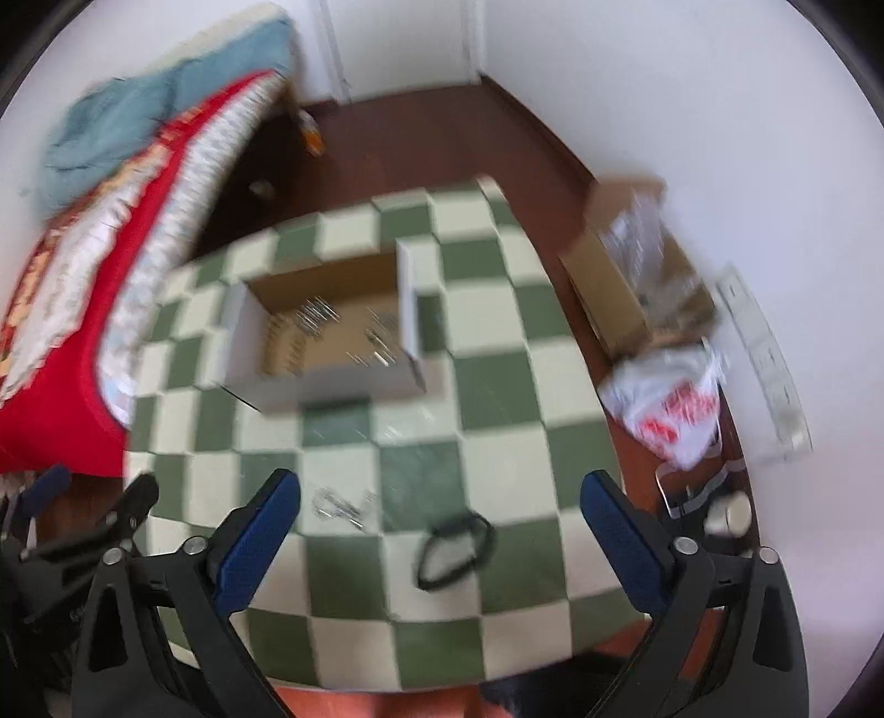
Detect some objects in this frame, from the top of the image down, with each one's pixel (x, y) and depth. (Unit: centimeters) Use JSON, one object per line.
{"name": "clear plastic packaging", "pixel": [634, 240], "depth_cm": 71.0}
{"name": "clear plastic packaging", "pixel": [664, 302], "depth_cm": 67.3}
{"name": "metal clip", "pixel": [326, 311], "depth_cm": 35.0}
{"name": "cardboard box", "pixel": [617, 317], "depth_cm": 66.3}
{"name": "metal clip", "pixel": [388, 321], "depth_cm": 34.2}
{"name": "metal clip", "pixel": [308, 323], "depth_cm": 34.8}
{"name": "metal clip", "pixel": [382, 352], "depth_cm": 32.8}
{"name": "cardboard box", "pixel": [270, 364], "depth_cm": 33.1}
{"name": "white plastic bag", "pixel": [668, 400], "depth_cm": 55.9}
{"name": "black strap loop", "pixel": [483, 533], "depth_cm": 25.6}

